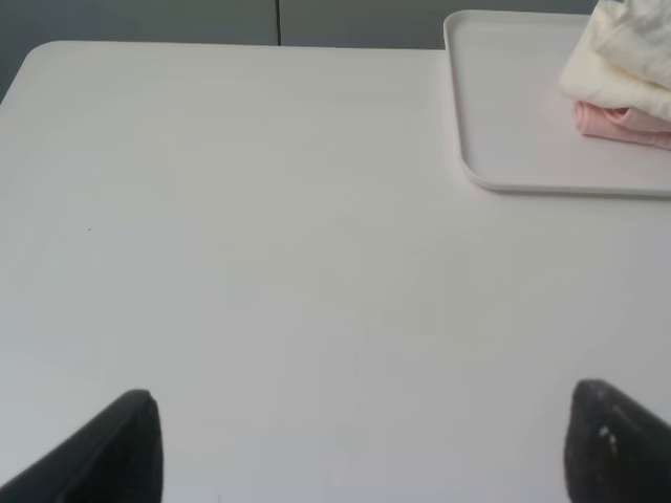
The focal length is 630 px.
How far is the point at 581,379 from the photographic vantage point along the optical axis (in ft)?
1.367

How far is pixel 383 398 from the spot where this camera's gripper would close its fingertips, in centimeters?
28.7

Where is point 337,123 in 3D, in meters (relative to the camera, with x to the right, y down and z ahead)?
(-0.004, -0.121, 0.583)

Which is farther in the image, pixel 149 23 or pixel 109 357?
pixel 149 23

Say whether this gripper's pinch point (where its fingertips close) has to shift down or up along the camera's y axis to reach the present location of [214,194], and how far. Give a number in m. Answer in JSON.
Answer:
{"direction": "up", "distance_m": 0.080}

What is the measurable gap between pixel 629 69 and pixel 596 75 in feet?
0.093

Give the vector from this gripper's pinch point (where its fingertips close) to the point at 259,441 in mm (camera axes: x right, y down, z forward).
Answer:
(-52, 81, 258)

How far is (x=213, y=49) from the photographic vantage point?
0.642 metres

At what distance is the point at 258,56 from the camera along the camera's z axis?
641 mm

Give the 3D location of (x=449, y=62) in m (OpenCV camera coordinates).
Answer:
(0.107, -0.192, 0.636)

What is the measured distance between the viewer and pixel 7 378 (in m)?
0.400

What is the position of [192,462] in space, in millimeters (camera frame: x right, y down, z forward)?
(-87, 120, 372)

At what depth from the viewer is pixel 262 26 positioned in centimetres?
73.3

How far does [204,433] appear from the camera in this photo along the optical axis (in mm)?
384

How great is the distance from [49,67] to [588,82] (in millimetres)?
494

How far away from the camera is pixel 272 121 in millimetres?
580

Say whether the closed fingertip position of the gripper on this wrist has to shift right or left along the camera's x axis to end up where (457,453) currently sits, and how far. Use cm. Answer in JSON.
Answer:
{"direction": "right", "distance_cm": 6.6}

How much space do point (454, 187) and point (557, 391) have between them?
0.194 m

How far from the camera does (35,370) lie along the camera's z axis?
0.405 meters

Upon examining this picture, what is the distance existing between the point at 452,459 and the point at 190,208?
0.274 metres

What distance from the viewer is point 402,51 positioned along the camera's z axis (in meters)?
0.662

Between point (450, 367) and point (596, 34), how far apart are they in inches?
12.86

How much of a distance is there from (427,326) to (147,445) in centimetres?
34.0

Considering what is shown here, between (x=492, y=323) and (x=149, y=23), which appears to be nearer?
(x=492, y=323)
